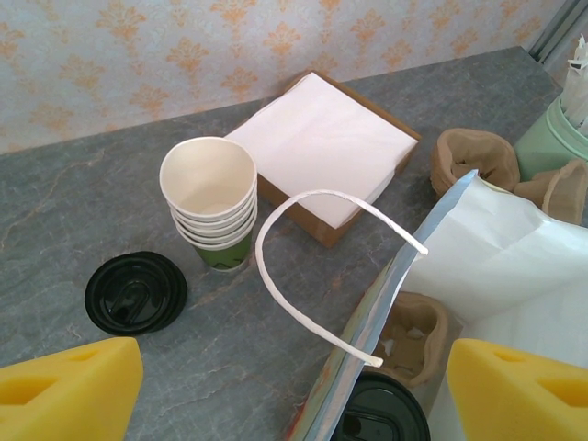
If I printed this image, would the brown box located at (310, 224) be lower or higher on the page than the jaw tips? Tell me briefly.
In the image, the brown box located at (310, 224) appears higher than the jaw tips.

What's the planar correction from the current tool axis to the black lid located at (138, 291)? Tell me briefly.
You'd move 17.3 cm left and 17.2 cm down.

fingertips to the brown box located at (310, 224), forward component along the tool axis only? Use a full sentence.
The brown box located at (310, 224) lies ahead of the gripper tips, along the gripper axis, by 36.0 cm.

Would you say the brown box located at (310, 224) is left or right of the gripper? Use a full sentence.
To reach the brown box located at (310, 224), the hand has to go right.

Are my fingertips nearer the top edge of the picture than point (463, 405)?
Yes.

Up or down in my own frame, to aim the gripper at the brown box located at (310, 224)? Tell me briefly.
You'd move down.

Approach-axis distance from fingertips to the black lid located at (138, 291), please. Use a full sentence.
The fingertips would come level with the black lid located at (138, 291) after a forward move of 25.3 cm.

